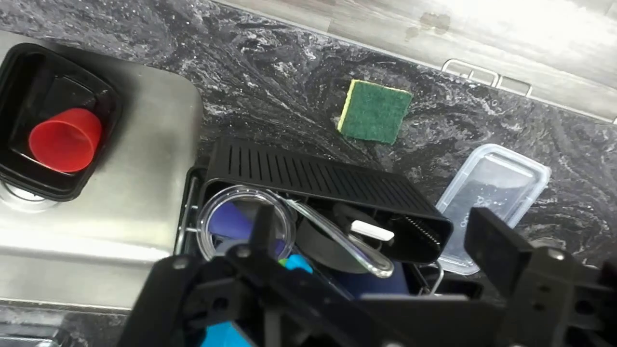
i need the depth for the veined counter at pixel x=274, y=101
(Unit: centimetres) Number only.
44.4
What distance is there between the veined counter at pixel x=274, y=101 and the black tray at pixel x=48, y=91 (centimetres)? Number only.
35.7
Which is closer to the camera if you compare the rough green sponge at pixel x=376, y=113 and the black tray at pixel x=48, y=91?
rough green sponge
depth of the sink at pixel x=154, y=125
(Unit: centimetres) Number only.
57.6
Between point x=22, y=259 and point x=29, y=84, what's closest to the camera?
point x=29, y=84
Does point x=131, y=119 appear closer to the camera than point x=390, y=234 in this picture?
No
Tell me the distance from the camera to point x=199, y=239. (Unit: centimetres) Number only.
31.2
Say whether point x=121, y=120 sits closer to the lens than point x=244, y=226 does.
No
